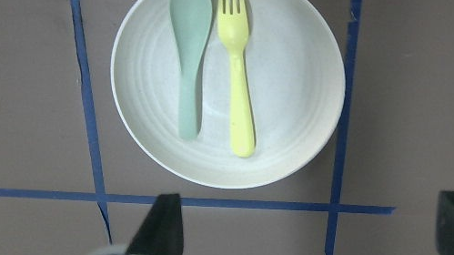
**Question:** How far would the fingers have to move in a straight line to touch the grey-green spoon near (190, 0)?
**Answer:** 23.2 cm

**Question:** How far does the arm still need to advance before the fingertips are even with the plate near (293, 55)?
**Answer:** 22.8 cm

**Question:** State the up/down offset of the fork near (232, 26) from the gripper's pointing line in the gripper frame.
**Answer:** up 5.7 cm

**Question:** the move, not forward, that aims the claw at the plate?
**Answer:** left 0.3 cm and up 3.1 cm

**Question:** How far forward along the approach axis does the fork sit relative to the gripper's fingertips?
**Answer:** 20.6 cm

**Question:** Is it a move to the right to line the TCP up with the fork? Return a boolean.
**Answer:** false

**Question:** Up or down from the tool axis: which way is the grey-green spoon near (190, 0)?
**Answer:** up

